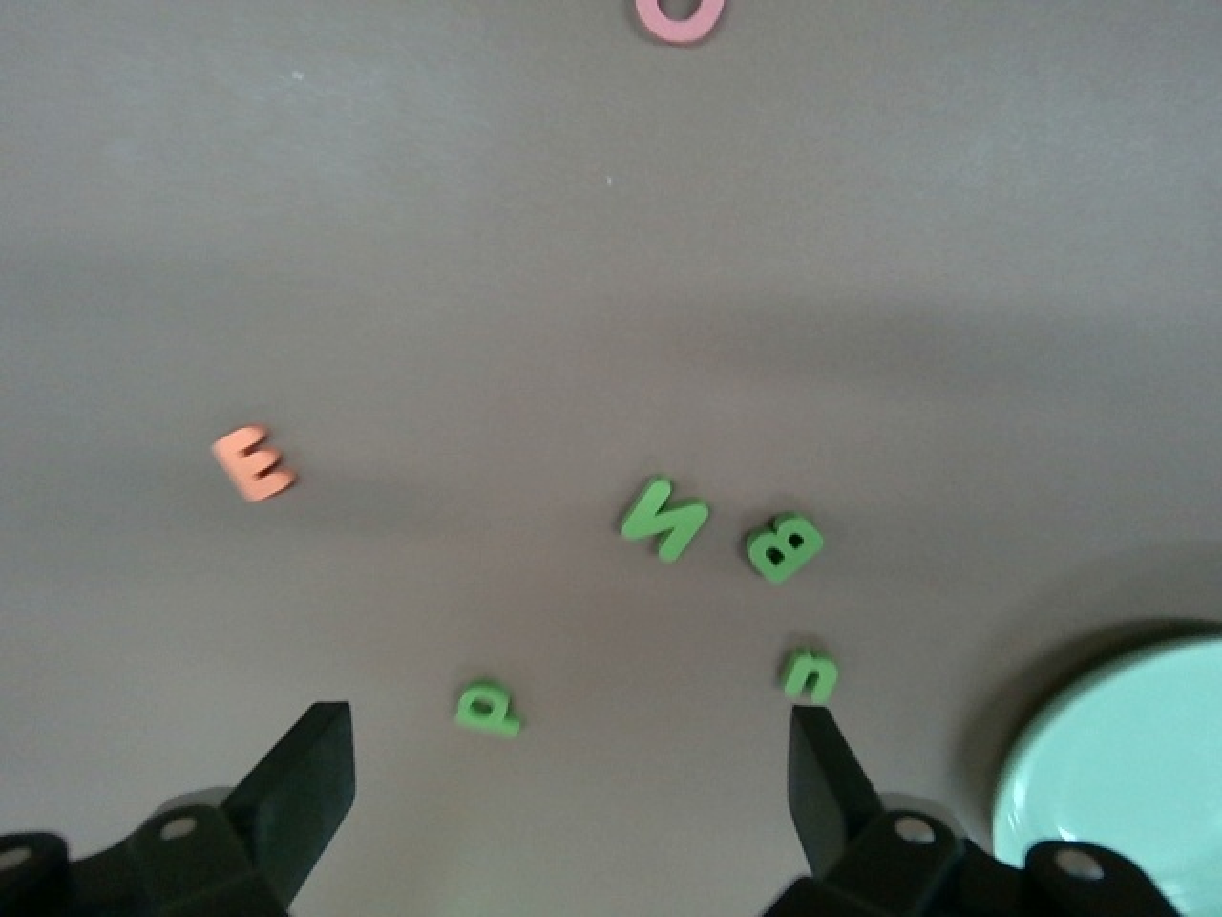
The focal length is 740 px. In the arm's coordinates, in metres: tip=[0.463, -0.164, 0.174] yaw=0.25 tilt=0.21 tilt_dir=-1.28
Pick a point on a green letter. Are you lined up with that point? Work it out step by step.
Green letter: pixel (676, 524)
Going straight down, the gripper lands at: (590, 486)
Offset right in the image ~ 0.038 m
Offset up in the image ~ -0.016 m
Image right, in the arm's axes = (cos(yaw), sin(yaw)) = (cos(0.25), sin(0.25)) = (0.969, 0.247)
Image up, in the arm's axes = (-sin(yaw), cos(yaw)) = (-0.247, 0.969)
Move = offset right * image right + offset up * image up = 0.038 * (0.969, 0.247) + (-0.016) * (-0.247, 0.969) = (0.041, -0.006) m
Target = tip + move = (0.463, -0.164) + (0.041, -0.006) = (0.504, -0.170) m
Length of the move = sqrt(0.041**2 + (-0.006)**2) = 0.041 m
Lined up (within 0.02 m)? 0.041 >= 0.02, so no
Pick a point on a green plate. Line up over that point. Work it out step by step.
Green plate: pixel (1114, 768)
Going straight down, the gripper lands at: (590, 486)
Offset right in the image ~ 0.272 m
Offset up in the image ~ -0.162 m
Image right, in the arm's axes = (cos(yaw), sin(yaw)) = (cos(0.25), sin(0.25)) = (0.969, 0.247)
Image up, in the arm's axes = (-sin(yaw), cos(yaw)) = (-0.247, 0.969)
Move = offset right * image right + offset up * image up = 0.272 * (0.969, 0.247) + (-0.162) * (-0.247, 0.969) = (0.304, -0.090) m
Target = tip + move = (0.463, -0.164) + (0.304, -0.090) = (0.767, -0.254) m
Length of the move = sqrt(0.304**2 + (-0.090)**2) = 0.317 m
Lined up before moving (within 0.02 m)? 0.317 >= 0.02, so no
